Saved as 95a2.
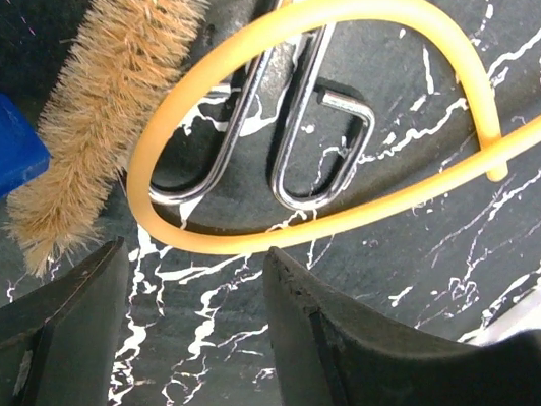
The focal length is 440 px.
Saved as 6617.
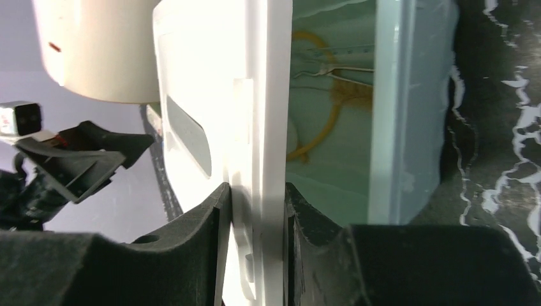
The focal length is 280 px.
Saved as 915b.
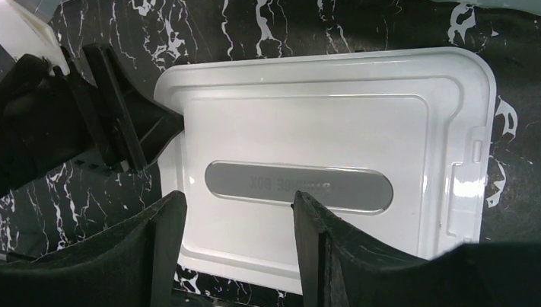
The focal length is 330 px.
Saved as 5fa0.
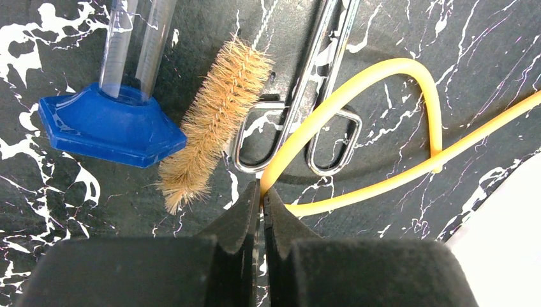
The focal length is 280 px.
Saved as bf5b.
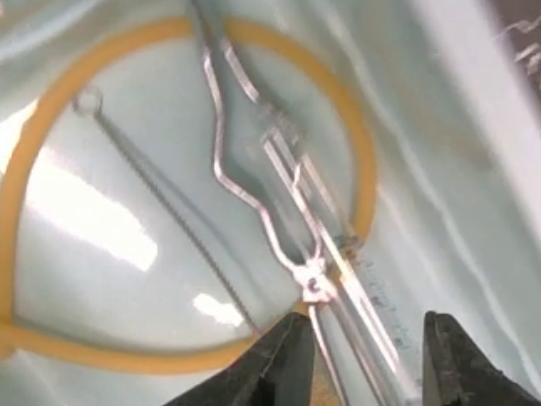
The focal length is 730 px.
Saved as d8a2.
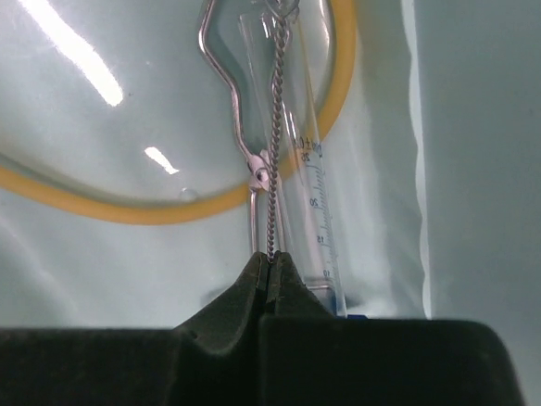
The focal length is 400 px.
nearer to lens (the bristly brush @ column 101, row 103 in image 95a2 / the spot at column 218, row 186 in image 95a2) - The bristly brush @ column 101, row 103 in image 95a2
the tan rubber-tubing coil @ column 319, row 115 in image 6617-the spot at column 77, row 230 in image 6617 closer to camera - The tan rubber-tubing coil @ column 319, row 115 in image 6617
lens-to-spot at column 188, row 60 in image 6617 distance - 22.3 centimeters
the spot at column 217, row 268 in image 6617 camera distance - 10.7 centimeters
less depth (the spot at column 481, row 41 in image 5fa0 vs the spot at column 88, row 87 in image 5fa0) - The spot at column 88, row 87 in image 5fa0
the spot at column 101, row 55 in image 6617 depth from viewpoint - 36.3 centimeters
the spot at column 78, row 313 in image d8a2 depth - 20.6 centimeters
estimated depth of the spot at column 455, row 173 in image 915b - 24.2 centimeters
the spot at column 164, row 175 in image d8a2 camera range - 17.2 centimeters
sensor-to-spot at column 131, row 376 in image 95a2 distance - 23.0 centimeters
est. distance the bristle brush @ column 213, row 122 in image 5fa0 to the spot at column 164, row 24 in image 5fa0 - 4.9 centimeters
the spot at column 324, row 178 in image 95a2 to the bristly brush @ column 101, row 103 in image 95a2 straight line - 9.0 centimeters
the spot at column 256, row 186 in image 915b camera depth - 30.3 centimeters
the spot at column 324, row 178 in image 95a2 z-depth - 16.9 centimeters
